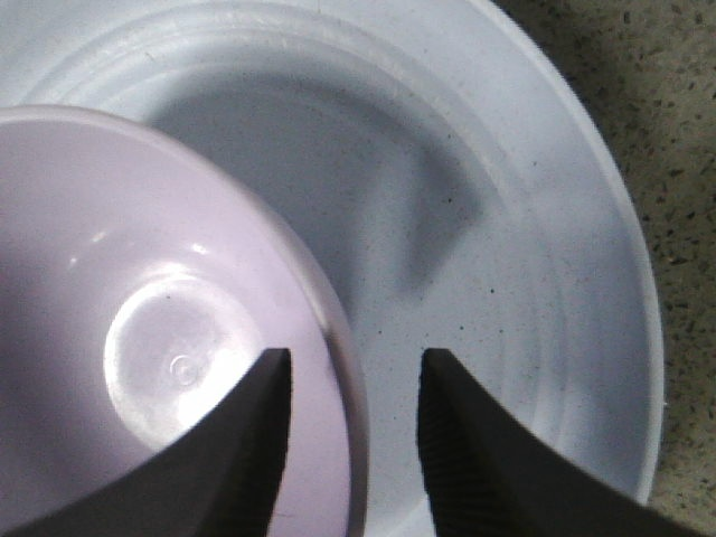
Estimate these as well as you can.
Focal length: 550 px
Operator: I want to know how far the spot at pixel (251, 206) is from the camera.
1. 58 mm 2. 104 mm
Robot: 2. 104 mm
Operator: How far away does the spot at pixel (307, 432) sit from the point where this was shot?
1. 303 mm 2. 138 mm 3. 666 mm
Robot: 2. 138 mm
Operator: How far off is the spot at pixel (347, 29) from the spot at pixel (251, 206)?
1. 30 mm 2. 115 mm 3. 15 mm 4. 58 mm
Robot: 4. 58 mm
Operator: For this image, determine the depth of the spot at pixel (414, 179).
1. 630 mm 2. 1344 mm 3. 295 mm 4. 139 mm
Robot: 4. 139 mm
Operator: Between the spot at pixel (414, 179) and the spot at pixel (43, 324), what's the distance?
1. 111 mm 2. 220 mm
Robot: 1. 111 mm
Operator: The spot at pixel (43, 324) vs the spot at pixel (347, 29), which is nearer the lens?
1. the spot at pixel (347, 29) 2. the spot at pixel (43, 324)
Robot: 1. the spot at pixel (347, 29)
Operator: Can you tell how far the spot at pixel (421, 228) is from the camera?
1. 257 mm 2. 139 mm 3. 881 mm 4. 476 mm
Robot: 2. 139 mm
